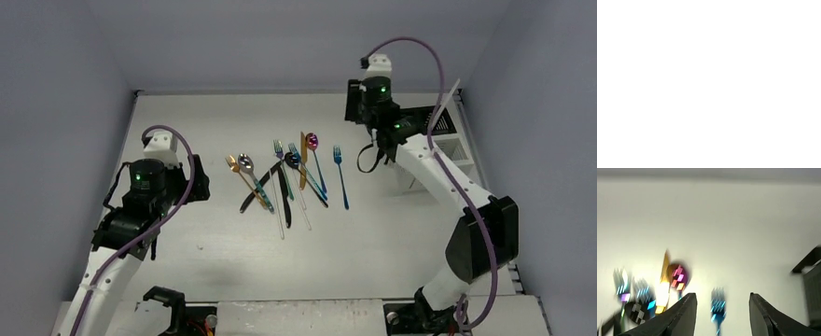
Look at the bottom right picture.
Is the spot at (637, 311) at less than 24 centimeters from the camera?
nope

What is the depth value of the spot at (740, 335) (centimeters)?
35 centimeters

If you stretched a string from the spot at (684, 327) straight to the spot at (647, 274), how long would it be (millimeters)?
321 millimeters

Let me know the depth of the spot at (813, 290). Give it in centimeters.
28 centimeters

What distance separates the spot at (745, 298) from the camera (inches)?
15 inches

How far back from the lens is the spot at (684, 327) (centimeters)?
11 centimeters

